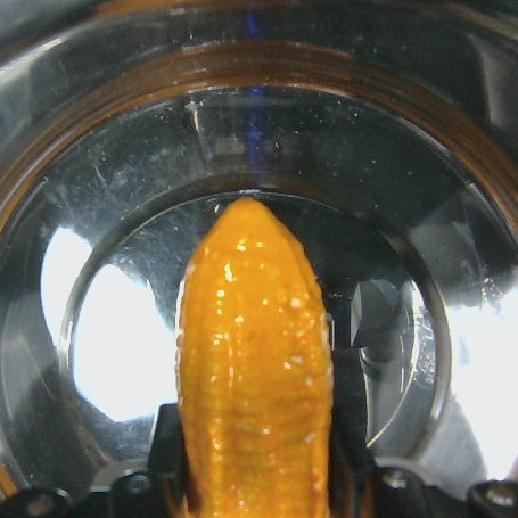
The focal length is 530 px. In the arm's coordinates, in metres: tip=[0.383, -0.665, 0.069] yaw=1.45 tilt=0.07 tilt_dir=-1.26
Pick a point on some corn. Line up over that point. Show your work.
Corn: pixel (256, 347)
Where the gripper would land: (252, 438)
Error right in the picture ≈ 0.002 m
Error up in the picture ≈ 0.036 m
Picture right, in the arm's axes = (cos(yaw), sin(yaw)) = (cos(1.45), sin(1.45)) = (0.121, 0.993)
Picture up, in the arm's axes = (-sin(yaw), cos(yaw)) = (-0.993, 0.121)
Move = error right × picture right + error up × picture up = 0.002 × (0.121, 0.993) + 0.036 × (-0.993, 0.121) = (-0.036, 0.006) m
Goal = tip + move = (0.383, -0.665) + (-0.036, 0.006) = (0.347, -0.659) m
Distance to move = √((-0.036)² + 0.006²) = 0.036 m
Lined up to begin with (within 0.02 m)? 0.036 ≥ 0.02, so no
